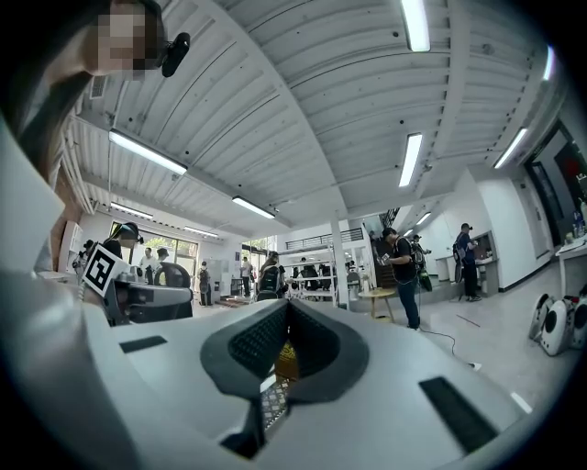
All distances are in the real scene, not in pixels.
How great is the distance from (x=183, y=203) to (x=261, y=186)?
84.60 inches

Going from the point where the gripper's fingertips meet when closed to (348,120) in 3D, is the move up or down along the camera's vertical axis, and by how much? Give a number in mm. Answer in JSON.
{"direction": "up", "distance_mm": 1494}

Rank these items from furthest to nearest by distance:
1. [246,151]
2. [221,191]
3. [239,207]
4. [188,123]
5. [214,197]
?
[239,207] > [214,197] > [221,191] > [246,151] > [188,123]

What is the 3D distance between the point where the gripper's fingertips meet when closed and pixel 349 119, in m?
2.138

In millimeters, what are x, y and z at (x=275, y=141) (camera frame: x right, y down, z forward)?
(-239, -1284, 1767)

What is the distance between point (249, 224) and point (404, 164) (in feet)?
14.033

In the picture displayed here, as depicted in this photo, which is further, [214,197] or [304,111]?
[214,197]

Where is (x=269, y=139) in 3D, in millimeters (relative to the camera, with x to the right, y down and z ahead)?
(-326, -1293, 1728)

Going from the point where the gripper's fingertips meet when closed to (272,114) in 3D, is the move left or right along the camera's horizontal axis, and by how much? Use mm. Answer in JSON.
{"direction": "left", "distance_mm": 229}

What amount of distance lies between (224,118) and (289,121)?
0.820 metres

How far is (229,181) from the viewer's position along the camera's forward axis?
97.57 inches

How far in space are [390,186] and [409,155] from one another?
61.85 inches

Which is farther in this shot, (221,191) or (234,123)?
(221,191)

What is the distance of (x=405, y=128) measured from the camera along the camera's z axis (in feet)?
4.539

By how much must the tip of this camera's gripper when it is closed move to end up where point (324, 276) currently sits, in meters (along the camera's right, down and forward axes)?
(0.796, 1.067, 3.175)

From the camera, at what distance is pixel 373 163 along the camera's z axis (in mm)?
2148

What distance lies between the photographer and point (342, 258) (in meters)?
3.568

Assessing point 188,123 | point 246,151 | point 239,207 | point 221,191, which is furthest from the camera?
point 239,207

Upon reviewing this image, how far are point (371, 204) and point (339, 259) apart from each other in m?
1.786

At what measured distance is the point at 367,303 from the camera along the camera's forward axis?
3107mm

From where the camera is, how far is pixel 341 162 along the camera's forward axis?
2.167 meters

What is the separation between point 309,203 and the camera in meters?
3.493

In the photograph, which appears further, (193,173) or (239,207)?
(239,207)

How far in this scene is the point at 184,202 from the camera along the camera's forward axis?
2933 mm

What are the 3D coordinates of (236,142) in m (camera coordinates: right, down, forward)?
(-0.806, -1.277, 1.706)

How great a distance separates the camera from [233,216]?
3.840m

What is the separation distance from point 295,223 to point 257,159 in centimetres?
282.7
